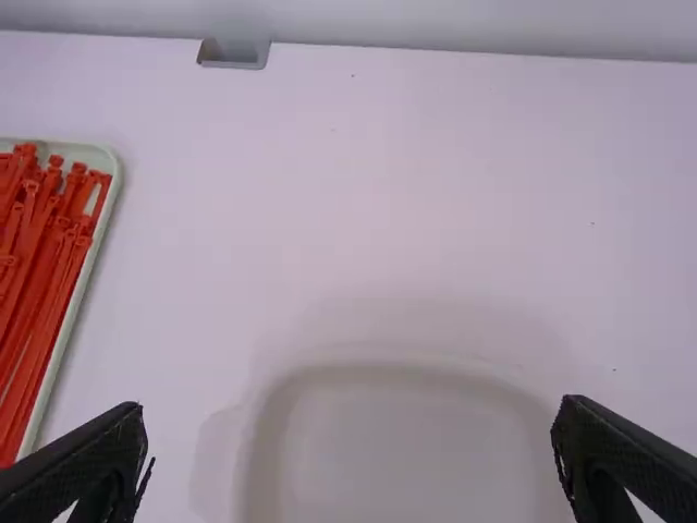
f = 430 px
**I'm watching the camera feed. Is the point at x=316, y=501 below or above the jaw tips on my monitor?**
below

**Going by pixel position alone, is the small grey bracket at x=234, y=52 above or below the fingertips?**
above

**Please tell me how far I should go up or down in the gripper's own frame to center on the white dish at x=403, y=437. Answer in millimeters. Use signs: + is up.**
-144

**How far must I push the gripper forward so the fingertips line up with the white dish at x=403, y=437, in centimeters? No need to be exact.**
13

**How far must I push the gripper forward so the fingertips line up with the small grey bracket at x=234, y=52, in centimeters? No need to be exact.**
37

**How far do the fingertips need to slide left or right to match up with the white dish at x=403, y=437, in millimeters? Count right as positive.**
33

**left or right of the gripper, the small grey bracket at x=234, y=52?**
left

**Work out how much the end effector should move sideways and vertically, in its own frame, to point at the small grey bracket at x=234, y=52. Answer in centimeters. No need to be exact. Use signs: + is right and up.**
[-11, 8]

